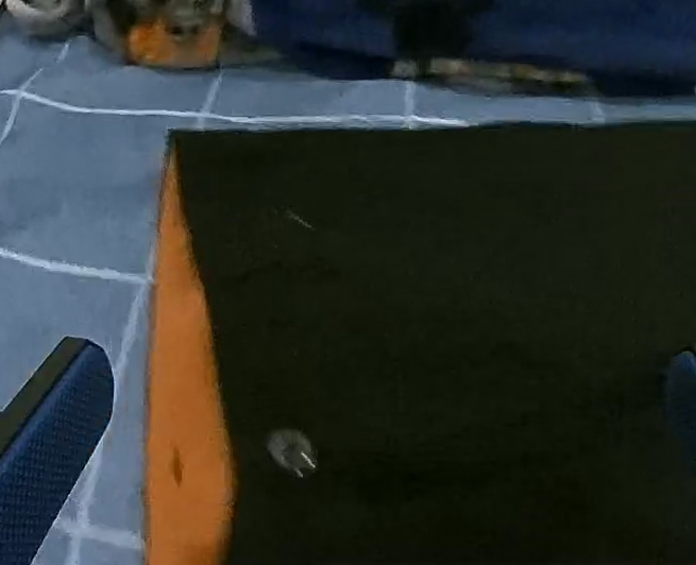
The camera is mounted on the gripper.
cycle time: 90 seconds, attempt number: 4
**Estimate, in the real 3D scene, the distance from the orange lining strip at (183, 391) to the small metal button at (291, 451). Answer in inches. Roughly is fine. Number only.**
2

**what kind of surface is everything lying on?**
a blue-grey surface with white grid lines

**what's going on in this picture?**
a gripper's blue fingers are over a dark piece of material with an orange strip along its side, lying on a blue-grey surface with white lines.

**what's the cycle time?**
the cycle time is 90 seconds.

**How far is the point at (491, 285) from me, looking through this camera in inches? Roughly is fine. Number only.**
11

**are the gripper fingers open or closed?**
they're open, spread wide apart.

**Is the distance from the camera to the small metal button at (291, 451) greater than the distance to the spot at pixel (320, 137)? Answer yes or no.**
No

